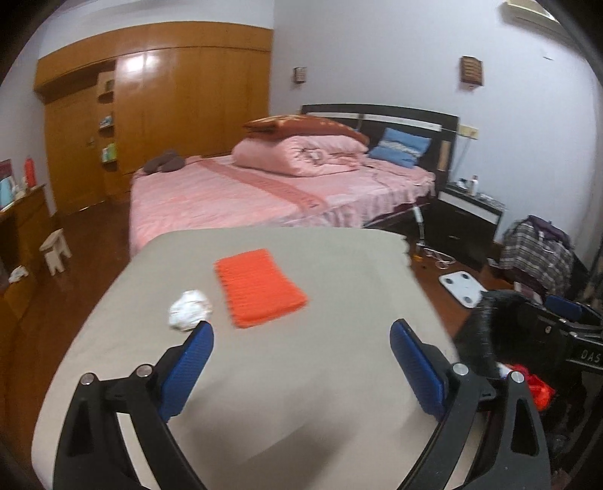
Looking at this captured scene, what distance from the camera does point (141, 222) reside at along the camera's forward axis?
673 millimetres

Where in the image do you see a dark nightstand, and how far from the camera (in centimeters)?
(467, 222), 123.3 centimeters

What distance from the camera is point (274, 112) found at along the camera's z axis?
9.697 feet

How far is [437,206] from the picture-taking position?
1.386 m

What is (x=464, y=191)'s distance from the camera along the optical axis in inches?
49.81

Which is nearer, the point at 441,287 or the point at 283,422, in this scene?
the point at 283,422

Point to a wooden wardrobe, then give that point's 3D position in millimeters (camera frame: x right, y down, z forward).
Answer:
(162, 113), at (-1782, -1844, 2139)

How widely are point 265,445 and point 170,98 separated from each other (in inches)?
132.92

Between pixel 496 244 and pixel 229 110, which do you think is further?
pixel 229 110

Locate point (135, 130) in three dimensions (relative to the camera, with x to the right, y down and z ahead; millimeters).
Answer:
(-2090, -1595, 2015)

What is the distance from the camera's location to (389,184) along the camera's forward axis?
49.09 inches

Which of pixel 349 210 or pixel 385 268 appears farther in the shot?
pixel 349 210

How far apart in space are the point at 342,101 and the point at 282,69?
4.378 feet

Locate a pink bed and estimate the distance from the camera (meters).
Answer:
(271,196), 0.914 meters

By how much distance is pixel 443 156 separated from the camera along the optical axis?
1.456 meters

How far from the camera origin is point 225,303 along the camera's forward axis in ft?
1.040

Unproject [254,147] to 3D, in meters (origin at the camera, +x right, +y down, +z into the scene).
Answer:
(-0.281, -0.653, 1.248)

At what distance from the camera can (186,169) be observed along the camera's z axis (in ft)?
4.774

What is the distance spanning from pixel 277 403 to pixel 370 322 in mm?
166

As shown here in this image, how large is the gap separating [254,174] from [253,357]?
3.735ft

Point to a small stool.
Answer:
(55, 250)

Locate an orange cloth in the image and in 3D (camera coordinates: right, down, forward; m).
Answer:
[258, 287], at (-0.062, 0.045, 0.328)

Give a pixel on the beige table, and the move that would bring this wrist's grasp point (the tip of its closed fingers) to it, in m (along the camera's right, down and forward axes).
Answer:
[302,396], offset (0.001, 0.109, 0.077)
